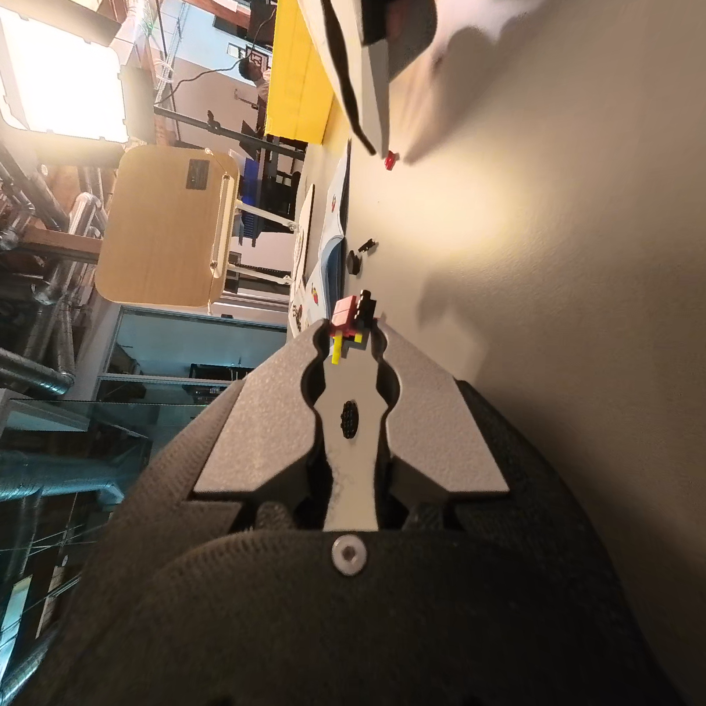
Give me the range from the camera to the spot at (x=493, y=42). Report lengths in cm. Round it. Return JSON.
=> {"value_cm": 14}
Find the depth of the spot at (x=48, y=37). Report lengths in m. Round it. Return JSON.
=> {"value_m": 0.66}
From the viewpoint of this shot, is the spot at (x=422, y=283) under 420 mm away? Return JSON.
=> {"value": true}
